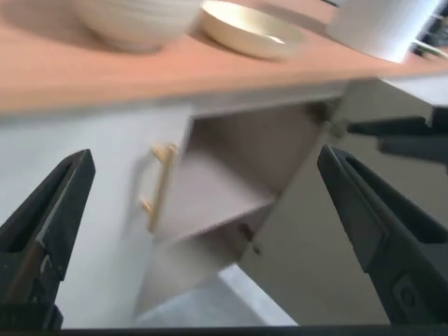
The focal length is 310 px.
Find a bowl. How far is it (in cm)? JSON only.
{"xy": [137, 23], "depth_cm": 26.3}
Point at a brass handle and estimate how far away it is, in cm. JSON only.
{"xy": [164, 152], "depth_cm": 36.1}
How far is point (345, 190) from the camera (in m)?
0.106
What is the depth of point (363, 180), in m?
0.101
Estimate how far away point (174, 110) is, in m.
0.336
